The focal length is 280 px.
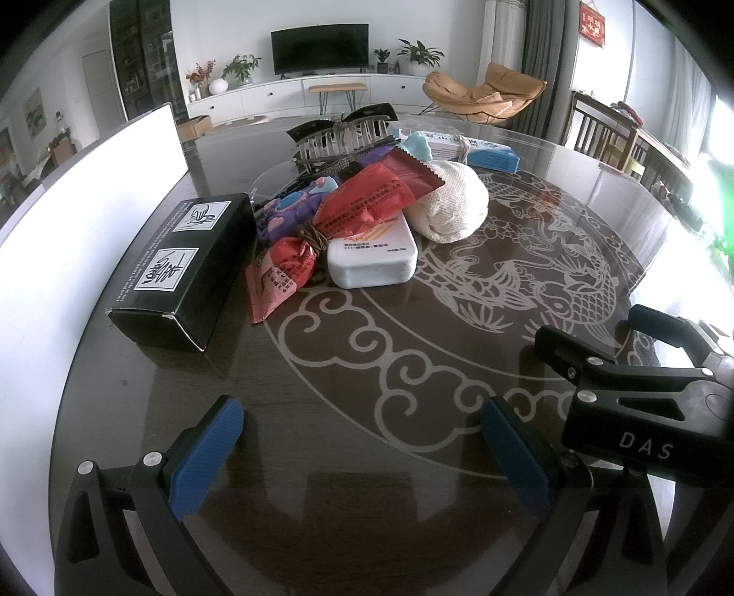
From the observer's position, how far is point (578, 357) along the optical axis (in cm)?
9.4

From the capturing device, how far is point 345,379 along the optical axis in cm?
12.4

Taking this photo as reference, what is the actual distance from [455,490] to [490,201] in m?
0.219

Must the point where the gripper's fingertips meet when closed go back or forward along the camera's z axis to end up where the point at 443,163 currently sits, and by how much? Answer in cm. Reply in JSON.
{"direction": "forward", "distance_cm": 3.3}

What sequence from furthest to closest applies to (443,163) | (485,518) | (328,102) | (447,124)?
1. (328,102)
2. (447,124)
3. (443,163)
4. (485,518)

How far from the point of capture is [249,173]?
24.6 centimetres

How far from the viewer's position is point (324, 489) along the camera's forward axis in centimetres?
9.6

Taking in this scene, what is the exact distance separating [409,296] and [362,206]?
0.054 metres

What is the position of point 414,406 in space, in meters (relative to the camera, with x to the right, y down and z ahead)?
(0.022, 0.040, 0.116)

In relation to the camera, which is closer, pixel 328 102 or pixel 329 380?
pixel 329 380

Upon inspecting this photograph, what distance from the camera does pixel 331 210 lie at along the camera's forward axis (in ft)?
0.458

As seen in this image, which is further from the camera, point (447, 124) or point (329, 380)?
point (447, 124)

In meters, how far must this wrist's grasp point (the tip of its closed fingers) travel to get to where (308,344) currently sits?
0.034

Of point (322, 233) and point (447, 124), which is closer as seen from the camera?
point (322, 233)

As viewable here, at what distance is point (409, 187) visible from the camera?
13.6cm

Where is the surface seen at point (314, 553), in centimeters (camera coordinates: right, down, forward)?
(-1.9, 9.2, 7.9)

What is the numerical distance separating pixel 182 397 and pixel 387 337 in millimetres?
109

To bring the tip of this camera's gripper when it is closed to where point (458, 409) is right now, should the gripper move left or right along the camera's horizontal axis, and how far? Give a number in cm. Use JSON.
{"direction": "right", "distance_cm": 4.2}

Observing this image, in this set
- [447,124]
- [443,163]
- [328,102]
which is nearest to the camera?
[443,163]

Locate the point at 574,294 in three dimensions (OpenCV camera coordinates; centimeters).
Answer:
(14.5, -1.4, 15.4)

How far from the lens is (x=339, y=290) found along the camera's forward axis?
15.5 cm

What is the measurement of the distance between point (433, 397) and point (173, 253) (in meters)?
0.151

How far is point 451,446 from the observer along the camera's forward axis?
0.345 feet

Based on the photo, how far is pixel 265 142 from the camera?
30.3 cm

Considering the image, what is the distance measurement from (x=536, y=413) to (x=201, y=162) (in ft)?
1.386

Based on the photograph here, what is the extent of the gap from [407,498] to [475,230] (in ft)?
0.577

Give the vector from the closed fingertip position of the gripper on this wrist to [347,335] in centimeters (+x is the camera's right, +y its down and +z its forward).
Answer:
(-0.7, -2.4, 0.8)
